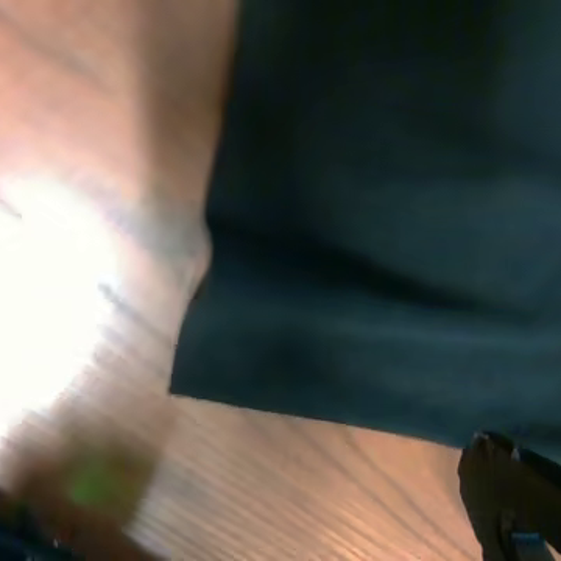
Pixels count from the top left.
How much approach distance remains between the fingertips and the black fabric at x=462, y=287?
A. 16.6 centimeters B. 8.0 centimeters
A
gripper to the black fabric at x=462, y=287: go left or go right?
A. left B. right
B
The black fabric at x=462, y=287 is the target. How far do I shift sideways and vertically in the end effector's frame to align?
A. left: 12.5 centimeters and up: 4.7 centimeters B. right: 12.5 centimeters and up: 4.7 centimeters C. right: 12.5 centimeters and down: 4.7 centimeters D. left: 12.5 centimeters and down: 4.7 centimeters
C
